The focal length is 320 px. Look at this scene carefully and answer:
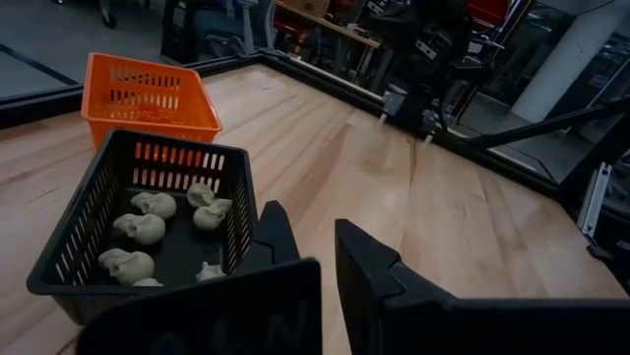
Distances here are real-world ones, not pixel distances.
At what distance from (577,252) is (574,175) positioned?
229 millimetres

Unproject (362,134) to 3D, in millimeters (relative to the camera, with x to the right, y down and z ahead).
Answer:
(85, -85, 593)

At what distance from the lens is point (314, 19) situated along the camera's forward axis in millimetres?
2722

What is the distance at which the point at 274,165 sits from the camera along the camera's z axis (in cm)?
40.4

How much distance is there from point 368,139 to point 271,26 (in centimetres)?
209.4

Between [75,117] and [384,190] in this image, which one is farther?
[384,190]

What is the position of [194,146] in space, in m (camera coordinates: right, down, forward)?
(-0.109, -0.030, 0.283)

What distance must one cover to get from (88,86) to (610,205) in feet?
3.13

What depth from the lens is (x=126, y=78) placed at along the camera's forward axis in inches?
14.77

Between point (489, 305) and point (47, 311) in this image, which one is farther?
point (47, 311)

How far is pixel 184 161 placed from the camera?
0.29 m

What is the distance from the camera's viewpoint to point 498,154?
0.73 meters

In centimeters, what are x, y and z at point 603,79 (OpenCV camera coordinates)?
(349.8, -123.1, 384.9)

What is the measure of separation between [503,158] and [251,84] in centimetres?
58.1

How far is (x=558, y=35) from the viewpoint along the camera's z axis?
3782mm

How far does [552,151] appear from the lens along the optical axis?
3933mm

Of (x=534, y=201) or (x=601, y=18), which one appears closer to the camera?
(x=534, y=201)

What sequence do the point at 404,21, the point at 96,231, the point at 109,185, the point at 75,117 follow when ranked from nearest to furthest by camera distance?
the point at 96,231, the point at 109,185, the point at 75,117, the point at 404,21

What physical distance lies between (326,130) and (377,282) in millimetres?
492

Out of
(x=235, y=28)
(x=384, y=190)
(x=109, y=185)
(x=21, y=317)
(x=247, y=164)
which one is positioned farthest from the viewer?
(x=235, y=28)

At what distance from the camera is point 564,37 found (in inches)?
148.20

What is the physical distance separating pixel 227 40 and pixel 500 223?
88.26 inches

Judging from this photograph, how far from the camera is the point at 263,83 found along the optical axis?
0.64 m
